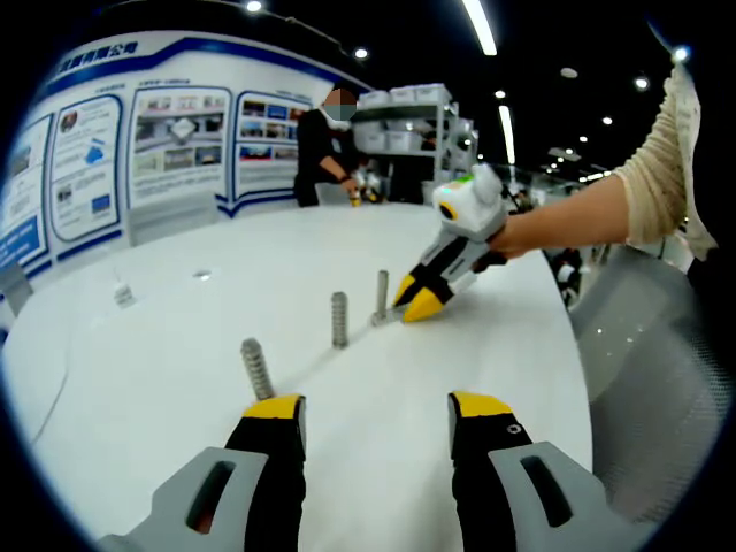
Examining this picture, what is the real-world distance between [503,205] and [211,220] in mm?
1059

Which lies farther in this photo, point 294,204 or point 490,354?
point 294,204

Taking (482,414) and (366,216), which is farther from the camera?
(366,216)

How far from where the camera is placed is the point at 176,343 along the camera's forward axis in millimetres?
205

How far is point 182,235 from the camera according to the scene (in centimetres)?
70.8

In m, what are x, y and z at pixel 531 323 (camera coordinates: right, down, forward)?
(0.223, 0.059, 0.284)

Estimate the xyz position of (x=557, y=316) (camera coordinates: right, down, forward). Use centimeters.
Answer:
(29.0, 5.5, 29.9)

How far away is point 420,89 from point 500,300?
8.399ft

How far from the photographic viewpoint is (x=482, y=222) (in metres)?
0.241

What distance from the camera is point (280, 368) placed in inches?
7.97

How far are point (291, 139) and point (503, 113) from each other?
3.941 metres

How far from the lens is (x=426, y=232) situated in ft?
2.562

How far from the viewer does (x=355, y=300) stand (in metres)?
0.331

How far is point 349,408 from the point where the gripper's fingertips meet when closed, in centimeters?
7.0

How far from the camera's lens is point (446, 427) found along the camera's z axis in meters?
0.154

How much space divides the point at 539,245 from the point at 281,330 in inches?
13.41

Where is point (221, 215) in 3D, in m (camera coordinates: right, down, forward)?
(-1.349, -0.592, 1.836)

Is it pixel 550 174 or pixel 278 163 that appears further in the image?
pixel 550 174

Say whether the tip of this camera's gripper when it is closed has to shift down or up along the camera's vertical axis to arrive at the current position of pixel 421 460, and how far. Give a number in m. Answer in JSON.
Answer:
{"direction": "down", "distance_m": 0.061}

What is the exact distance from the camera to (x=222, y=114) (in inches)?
56.37

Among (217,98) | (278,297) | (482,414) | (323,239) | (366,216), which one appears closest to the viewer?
(482,414)

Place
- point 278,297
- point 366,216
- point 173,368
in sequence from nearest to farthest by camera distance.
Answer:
point 173,368 → point 278,297 → point 366,216

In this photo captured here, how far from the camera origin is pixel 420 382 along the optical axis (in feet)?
0.650

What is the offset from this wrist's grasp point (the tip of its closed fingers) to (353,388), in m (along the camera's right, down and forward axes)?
(-0.019, 0.030, 0.075)

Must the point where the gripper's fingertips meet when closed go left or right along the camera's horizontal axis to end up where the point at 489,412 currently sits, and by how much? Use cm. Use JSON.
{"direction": "right", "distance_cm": 4.4}

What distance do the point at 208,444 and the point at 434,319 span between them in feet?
0.895

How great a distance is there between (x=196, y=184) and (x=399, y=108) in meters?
2.090
